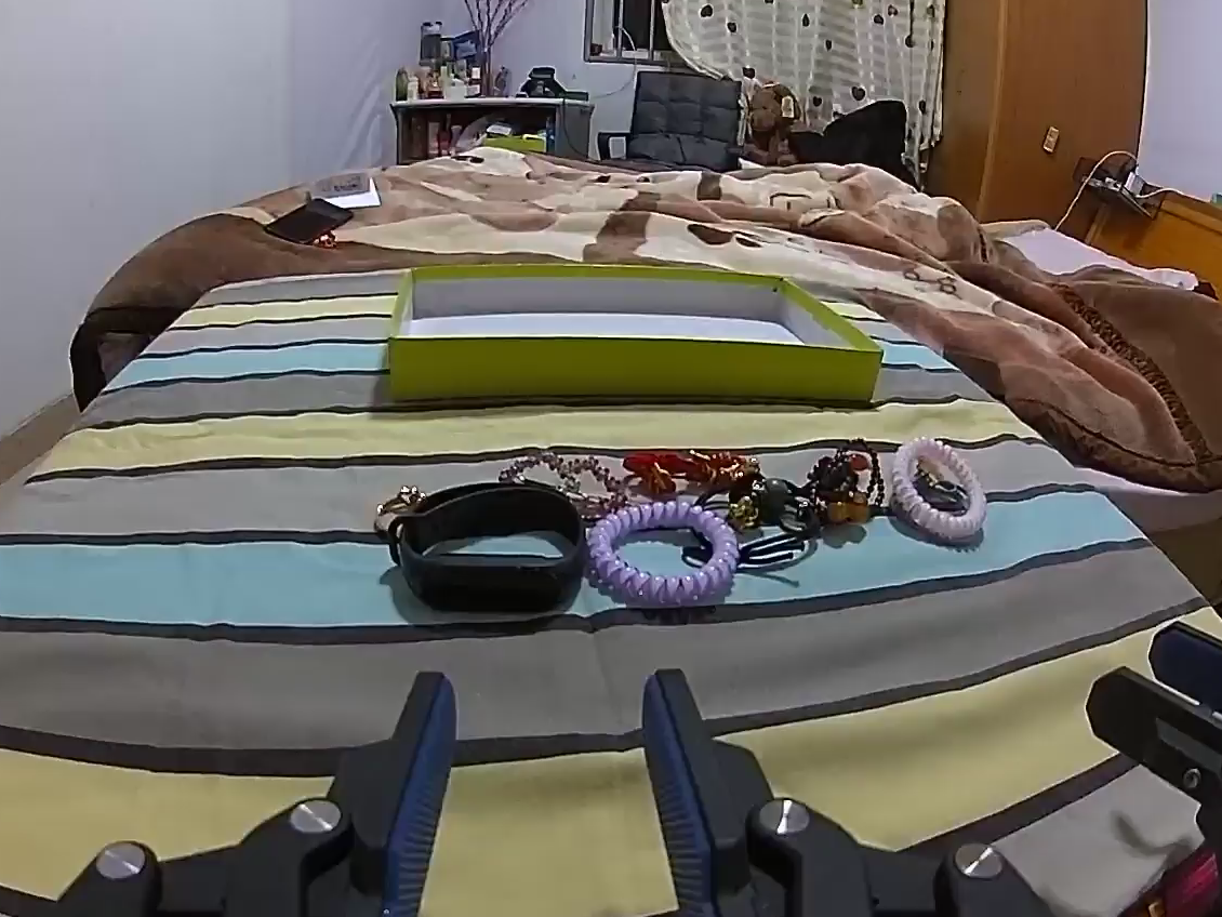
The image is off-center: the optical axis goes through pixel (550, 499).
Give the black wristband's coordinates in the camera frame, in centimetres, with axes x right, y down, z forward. -1.9, 2.0, 20.7
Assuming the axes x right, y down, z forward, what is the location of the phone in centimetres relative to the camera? -36.1, -47.8, 93.4
